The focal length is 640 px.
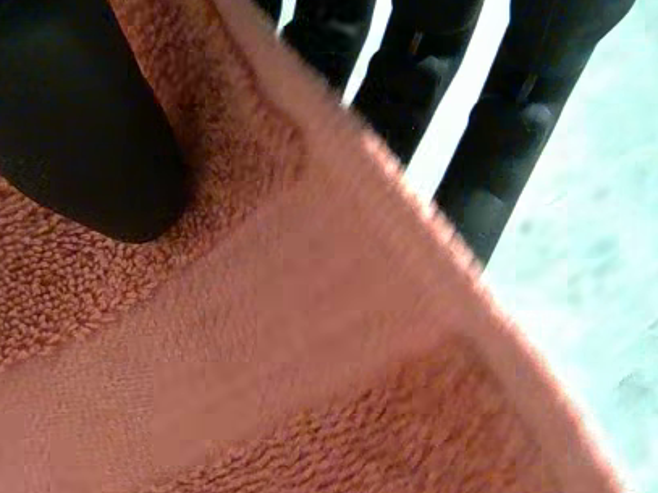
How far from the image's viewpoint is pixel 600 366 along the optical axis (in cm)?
78.4

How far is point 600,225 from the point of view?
2.710 ft

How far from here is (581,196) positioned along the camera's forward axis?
0.822 m

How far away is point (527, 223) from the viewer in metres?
0.777

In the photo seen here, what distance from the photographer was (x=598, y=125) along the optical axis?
2.810ft

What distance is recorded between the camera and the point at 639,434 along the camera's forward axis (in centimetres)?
79.2

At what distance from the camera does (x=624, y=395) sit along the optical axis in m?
0.792
